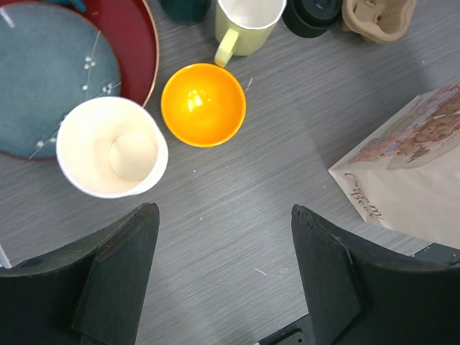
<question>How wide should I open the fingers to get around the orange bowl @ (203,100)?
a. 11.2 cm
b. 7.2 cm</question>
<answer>a</answer>
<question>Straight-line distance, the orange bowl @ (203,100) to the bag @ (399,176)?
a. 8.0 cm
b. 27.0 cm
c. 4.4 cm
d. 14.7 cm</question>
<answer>b</answer>
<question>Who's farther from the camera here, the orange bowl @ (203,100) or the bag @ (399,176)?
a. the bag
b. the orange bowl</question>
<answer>b</answer>
